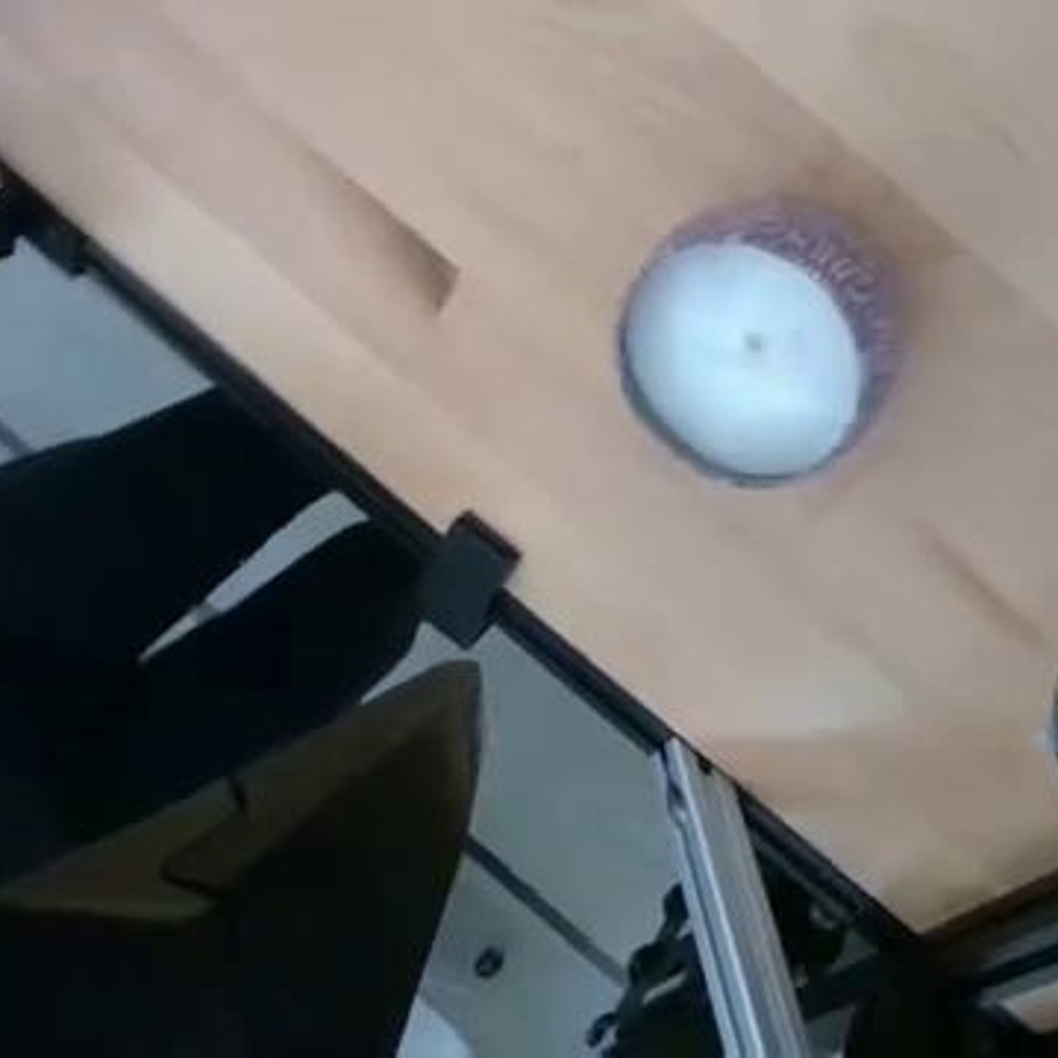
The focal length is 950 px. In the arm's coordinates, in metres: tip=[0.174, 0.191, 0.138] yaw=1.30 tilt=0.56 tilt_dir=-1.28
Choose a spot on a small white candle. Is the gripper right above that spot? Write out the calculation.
Small white candle: pixel (753, 336)
Going straight down, the gripper lands at: (1016, 288)
Offset right in the image: about -0.047 m
Offset up in the image: about -0.008 m
Image right, in the arm's axes = (cos(yaw), sin(yaw)) = (cos(1.30), sin(1.30)) = (0.267, 0.964)
Image up, in the arm's axes = (-sin(yaw), cos(yaw)) = (-0.964, 0.267)
Move = offset right * image right + offset up * image up = -0.047 * (0.267, 0.964) + (-0.008) * (-0.964, 0.267) = (-0.005, -0.047) m
Goal = tip + move = (0.174, 0.191) + (-0.005, -0.047) = (0.169, 0.144) m
Length of the move = sqrt((-0.005)^2 + (-0.047)^2) = 0.047 m
Lined up (within 0.02 m)? 0.047 >= 0.02, so no
